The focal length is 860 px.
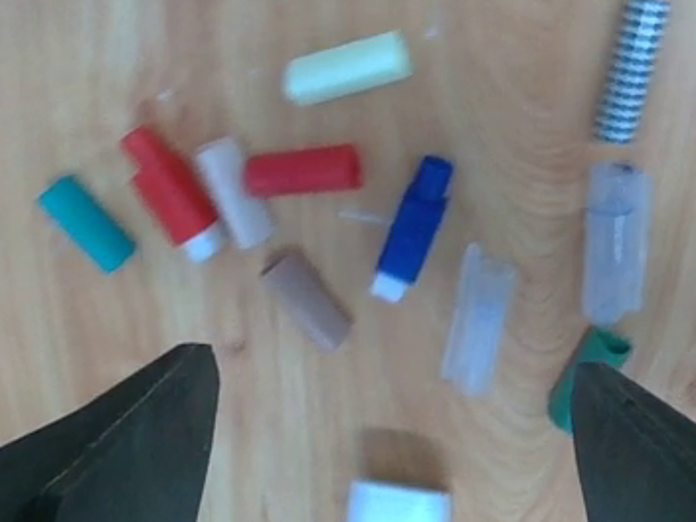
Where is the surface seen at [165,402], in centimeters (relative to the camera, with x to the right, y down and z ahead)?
(-2.5, 2.0, 12.0)

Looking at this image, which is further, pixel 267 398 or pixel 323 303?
pixel 267 398

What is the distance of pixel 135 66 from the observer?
24.0 centimetres

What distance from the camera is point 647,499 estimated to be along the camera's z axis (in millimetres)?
101

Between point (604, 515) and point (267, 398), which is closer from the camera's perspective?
point (604, 515)

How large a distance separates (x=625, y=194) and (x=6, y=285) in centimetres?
19.6

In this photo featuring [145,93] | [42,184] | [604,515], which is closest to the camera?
[604,515]

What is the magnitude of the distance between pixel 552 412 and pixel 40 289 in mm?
166

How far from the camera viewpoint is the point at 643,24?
0.196 metres

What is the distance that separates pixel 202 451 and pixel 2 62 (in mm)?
157

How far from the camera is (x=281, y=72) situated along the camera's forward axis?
0.230 meters

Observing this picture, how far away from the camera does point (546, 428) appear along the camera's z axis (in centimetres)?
25.5

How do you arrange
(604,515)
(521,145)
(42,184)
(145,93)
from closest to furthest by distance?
(604,515), (521,145), (145,93), (42,184)

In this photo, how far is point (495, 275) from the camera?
0.231 m

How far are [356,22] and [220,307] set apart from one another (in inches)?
3.86

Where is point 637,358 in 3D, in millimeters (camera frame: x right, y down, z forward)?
(82, 28, 238)

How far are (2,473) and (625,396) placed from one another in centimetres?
7.9

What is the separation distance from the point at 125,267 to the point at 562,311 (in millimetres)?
133

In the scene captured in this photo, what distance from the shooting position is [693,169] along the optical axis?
0.212 metres

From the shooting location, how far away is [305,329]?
0.858ft

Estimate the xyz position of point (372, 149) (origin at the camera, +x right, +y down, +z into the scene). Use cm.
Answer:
(0.7, -3.0, 23.2)

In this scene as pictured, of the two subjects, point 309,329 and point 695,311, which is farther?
point 309,329

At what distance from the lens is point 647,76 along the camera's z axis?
20.1 centimetres
